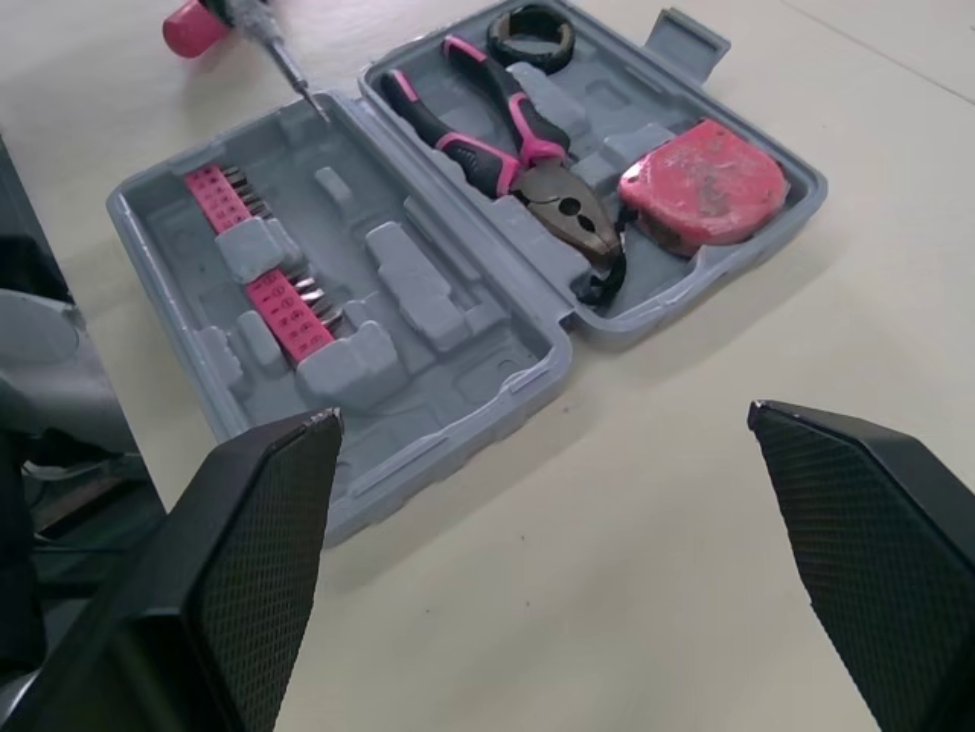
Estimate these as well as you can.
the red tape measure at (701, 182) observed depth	9.4 in.
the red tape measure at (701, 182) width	2.3 in.
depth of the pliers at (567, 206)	9.9 in.
